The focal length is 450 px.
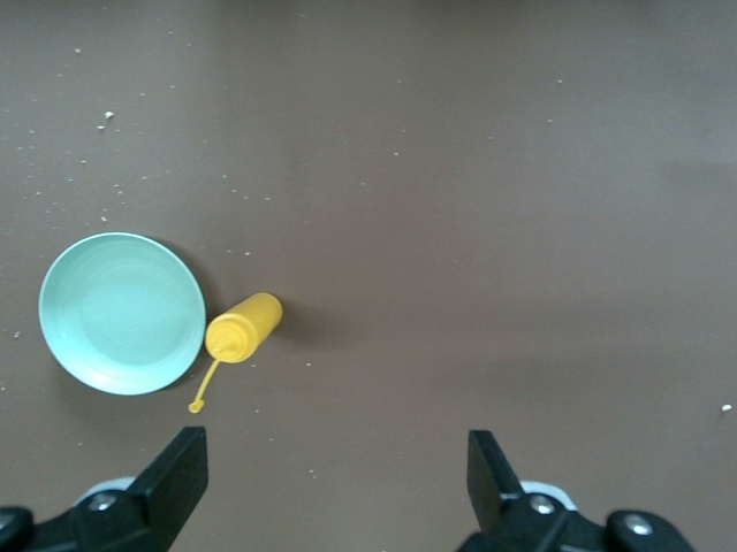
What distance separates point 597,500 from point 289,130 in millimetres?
619

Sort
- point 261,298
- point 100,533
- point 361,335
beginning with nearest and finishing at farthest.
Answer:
1. point 100,533
2. point 261,298
3. point 361,335

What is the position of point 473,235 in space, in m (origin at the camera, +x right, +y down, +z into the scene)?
(0.124, -0.052, 0.541)

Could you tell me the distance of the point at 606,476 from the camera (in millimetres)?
583

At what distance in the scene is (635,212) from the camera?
21.20 inches

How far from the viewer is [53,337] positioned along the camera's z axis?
20.96 inches

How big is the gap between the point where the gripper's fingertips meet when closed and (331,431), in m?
0.435

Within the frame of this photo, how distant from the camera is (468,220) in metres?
0.539

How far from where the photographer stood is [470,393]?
1.861 ft

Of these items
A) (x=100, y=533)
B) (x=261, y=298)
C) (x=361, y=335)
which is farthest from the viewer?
(x=361, y=335)

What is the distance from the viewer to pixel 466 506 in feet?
1.931

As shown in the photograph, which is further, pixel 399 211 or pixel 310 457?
pixel 310 457

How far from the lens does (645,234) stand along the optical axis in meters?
0.542

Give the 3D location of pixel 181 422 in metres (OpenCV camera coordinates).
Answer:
(-0.246, 0.187, 0.573)

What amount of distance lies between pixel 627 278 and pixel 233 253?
487mm

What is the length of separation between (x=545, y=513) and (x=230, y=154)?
51.6 cm

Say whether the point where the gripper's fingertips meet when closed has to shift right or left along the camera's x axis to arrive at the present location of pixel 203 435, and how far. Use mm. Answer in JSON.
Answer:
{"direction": "left", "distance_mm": 47}

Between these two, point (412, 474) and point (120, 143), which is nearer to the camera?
point (120, 143)

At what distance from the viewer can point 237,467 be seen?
1.907 ft

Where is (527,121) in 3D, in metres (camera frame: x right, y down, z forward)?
(0.185, -0.186, 0.524)

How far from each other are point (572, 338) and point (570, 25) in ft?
1.223

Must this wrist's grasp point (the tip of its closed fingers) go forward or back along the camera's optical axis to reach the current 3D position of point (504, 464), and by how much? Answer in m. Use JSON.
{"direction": "back", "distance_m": 0.041}

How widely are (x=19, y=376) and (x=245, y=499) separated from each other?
1.085ft

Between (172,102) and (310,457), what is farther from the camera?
(310,457)

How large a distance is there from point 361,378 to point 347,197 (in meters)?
0.227

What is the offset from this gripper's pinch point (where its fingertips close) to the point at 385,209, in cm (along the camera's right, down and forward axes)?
(2.7, -14.2, 37.3)

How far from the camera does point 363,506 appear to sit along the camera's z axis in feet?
1.930
